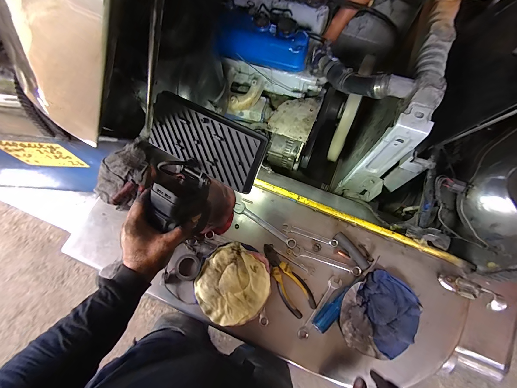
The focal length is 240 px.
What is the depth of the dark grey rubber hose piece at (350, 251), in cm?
53.4
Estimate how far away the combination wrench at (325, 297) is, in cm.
49.3
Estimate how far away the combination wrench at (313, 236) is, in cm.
54.4
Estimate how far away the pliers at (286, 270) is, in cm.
50.6
